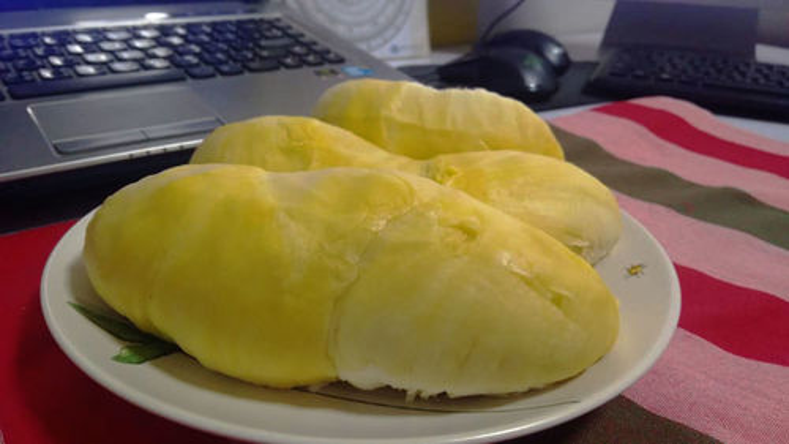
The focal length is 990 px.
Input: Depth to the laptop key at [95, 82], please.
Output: 526 millimeters
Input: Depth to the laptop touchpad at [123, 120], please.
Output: 497 millimeters
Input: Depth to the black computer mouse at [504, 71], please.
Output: 672 millimeters
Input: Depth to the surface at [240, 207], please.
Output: 342 millimeters
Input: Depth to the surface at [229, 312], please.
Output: 333 millimeters
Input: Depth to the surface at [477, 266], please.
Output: 331 millimeters
